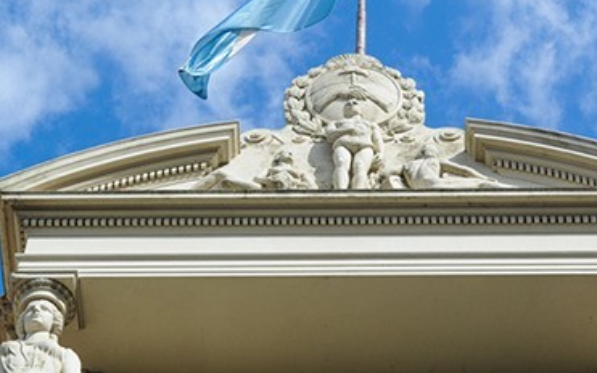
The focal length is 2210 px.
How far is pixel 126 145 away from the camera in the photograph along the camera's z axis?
18667 mm

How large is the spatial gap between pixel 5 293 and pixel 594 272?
480cm

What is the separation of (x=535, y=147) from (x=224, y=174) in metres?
2.63

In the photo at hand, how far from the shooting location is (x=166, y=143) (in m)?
18.8

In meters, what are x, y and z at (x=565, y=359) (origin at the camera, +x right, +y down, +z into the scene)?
(2.17, 1.41, 17.89)

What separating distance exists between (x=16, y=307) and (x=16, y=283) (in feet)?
0.63

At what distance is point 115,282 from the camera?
1759cm

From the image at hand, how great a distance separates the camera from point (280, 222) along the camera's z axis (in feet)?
59.0

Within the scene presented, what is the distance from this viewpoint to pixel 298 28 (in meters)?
23.9

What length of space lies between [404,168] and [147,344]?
271cm

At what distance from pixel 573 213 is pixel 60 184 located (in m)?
4.25

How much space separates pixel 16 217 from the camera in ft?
59.3

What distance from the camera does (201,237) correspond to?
1788cm

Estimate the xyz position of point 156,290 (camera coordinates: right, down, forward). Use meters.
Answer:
(-1.13, 0.83, 17.64)

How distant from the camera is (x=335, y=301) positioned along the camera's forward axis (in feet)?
58.2

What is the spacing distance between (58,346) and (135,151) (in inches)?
95.5

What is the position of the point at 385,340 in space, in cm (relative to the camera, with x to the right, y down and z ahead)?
(70, 124, 1786)

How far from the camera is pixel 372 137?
62.6ft
